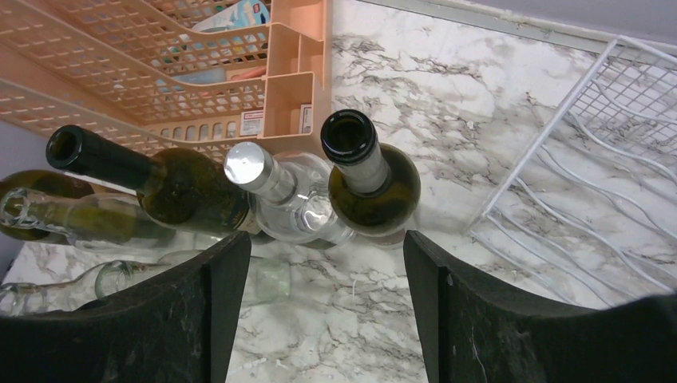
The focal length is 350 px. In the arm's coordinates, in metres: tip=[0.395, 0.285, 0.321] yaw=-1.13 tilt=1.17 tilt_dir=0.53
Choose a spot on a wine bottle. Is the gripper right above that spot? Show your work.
Wine bottle: pixel (191, 199)
Spot straight below the gripper: (386, 276)
Error right in the image ≈ -0.146 m
Error up in the image ≈ 0.054 m
Image right, in the arm's axes = (cos(yaw), sin(yaw)) = (cos(-1.13), sin(-1.13)) = (0.427, -0.904)
Image up, in the arm's axes = (-sin(yaw), cos(yaw)) = (0.904, 0.427)
Move = error right × image right + error up × image up = -0.146 × (0.427, -0.904) + 0.054 × (0.904, 0.427) = (-0.014, 0.155) m
Goal = tip + move = (0.395, 0.285) + (-0.014, 0.155) = (0.381, 0.440) m
Distance to move = √((-0.014)² + 0.155²) = 0.156 m
Lined up (within 0.02 m)? 0.156 ≥ 0.02, so no
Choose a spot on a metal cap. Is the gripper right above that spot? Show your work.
Metal cap: pixel (247, 163)
Spot straight below the gripper: (386, 276)
Error right in the image ≈ -0.077 m
Error up in the image ≈ 0.067 m
Image right, in the arm's axes = (cos(yaw), sin(yaw)) = (cos(-1.13), sin(-1.13)) = (0.427, -0.904)
Image up, in the arm's axes = (-sin(yaw), cos(yaw)) = (0.904, 0.427)
Move = error right × image right + error up × image up = -0.077 × (0.427, -0.904) + 0.067 × (0.904, 0.427) = (0.028, 0.098) m
Goal = tip + move = (0.395, 0.285) + (0.028, 0.098) = (0.423, 0.383) m
Distance to move = √(0.028² + 0.098²) = 0.102 m
Lined up (within 0.02 m)? 0.102 ≥ 0.02, so no
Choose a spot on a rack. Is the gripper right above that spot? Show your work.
Rack: pixel (95, 53)
Spot straight below the gripper: (386, 276)
Error right in the image ≈ -0.300 m
Error up in the image ≈ 0.238 m
Image right, in the arm's axes = (cos(yaw), sin(yaw)) = (cos(-1.13), sin(-1.13)) = (0.427, -0.904)
Image up, in the arm's axes = (-sin(yaw), cos(yaw)) = (0.904, 0.427)
Move = error right × image right + error up × image up = -0.300 × (0.427, -0.904) + 0.238 × (0.904, 0.427) = (0.087, 0.373) m
Goal = tip + move = (0.395, 0.285) + (0.087, 0.373) = (0.482, 0.658) m
Distance to move = √(0.087² + 0.373²) = 0.383 m
Lined up (within 0.02 m)? 0.383 ≥ 0.02, so no
